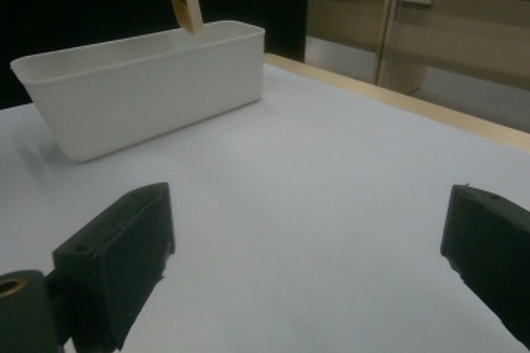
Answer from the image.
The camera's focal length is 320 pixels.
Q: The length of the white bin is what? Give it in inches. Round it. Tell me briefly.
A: The estimate for the length of the white bin is 10 inches.
